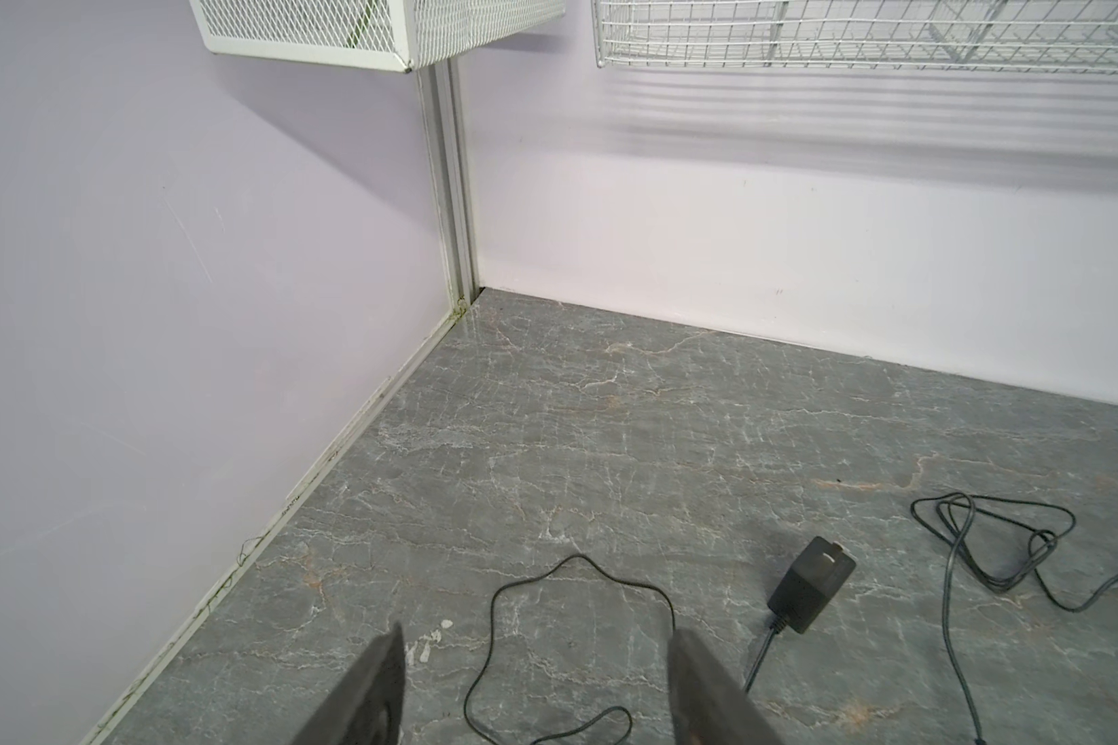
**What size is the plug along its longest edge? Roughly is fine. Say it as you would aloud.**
fifty-nine millimetres

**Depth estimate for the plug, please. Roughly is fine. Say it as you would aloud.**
two hundred eighty-four millimetres

